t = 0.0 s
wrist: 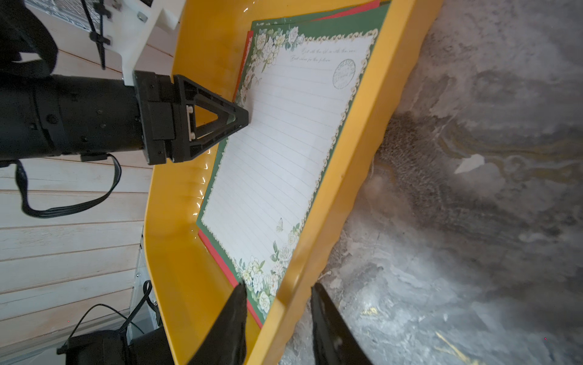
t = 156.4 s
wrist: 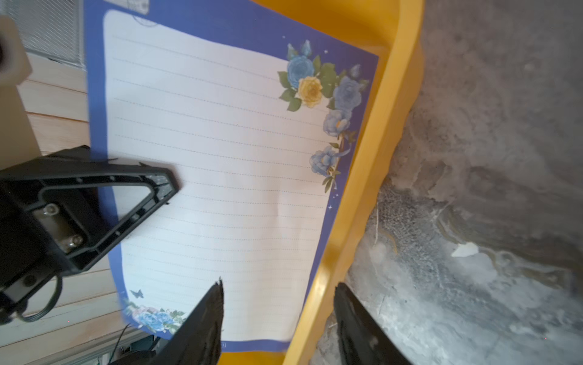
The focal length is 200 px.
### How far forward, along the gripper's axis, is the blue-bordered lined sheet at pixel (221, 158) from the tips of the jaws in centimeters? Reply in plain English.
The fingertips would draw even with the blue-bordered lined sheet at pixel (221, 158) after a forward move of 5.7 centimetres.

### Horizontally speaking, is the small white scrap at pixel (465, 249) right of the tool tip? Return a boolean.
True

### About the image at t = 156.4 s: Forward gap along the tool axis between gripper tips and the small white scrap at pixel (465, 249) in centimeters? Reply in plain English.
Counting only the direction the gripper points, the small white scrap at pixel (465, 249) is ahead of the jaw tips by 2.4 centimetres.

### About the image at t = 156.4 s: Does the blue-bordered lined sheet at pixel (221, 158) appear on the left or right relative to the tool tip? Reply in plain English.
Relative to my fingers, the blue-bordered lined sheet at pixel (221, 158) is on my left.

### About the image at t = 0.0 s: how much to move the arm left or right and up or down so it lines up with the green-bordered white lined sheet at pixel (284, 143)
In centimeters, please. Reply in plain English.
To point right at the green-bordered white lined sheet at pixel (284, 143), I need to shift 0.2 centimetres right and 3.2 centimetres up.

